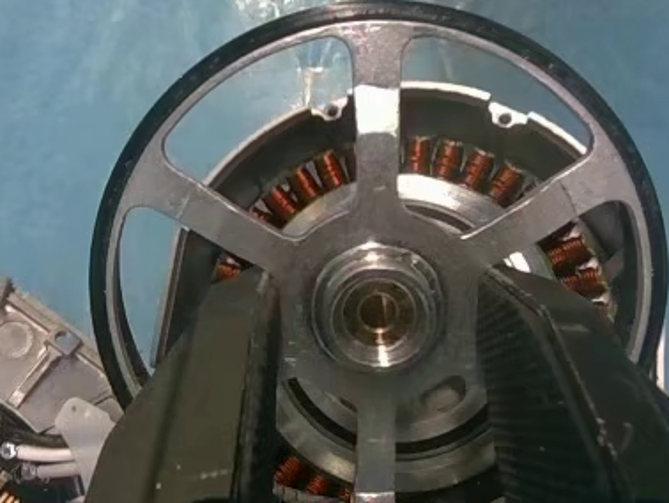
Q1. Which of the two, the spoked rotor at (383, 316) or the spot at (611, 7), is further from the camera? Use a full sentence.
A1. Between the spoked rotor at (383, 316) and the spot at (611, 7), the greater distance from the camera belongs to the spot at (611, 7).

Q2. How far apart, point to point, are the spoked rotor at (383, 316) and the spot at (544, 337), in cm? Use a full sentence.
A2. The distance separating the spoked rotor at (383, 316) and the spot at (544, 337) is roughly 3 cm.

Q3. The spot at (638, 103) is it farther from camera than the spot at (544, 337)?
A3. Yes

